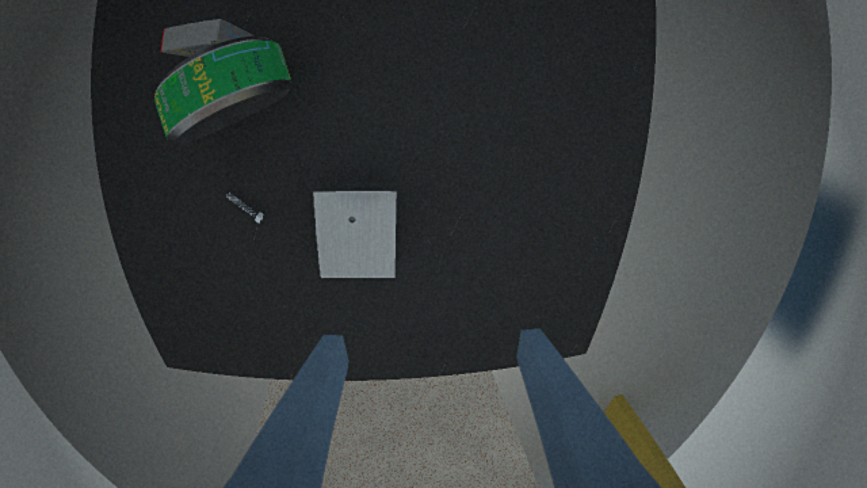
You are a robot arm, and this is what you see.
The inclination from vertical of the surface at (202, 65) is 73°.
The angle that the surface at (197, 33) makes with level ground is 0°.
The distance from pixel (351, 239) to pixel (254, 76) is 12.4 cm.
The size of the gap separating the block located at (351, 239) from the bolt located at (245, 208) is 4.8 cm.
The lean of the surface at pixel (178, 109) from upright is 78°.
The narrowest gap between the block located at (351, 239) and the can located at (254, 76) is 6.7 cm.
